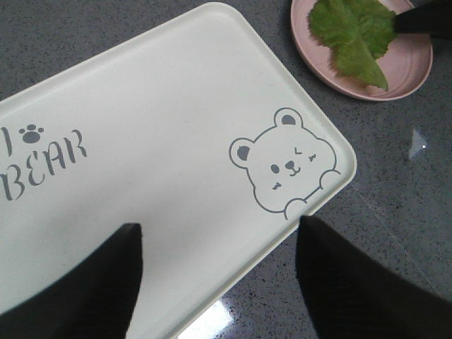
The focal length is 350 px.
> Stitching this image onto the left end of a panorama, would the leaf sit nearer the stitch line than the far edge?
yes
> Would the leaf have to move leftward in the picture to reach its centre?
yes
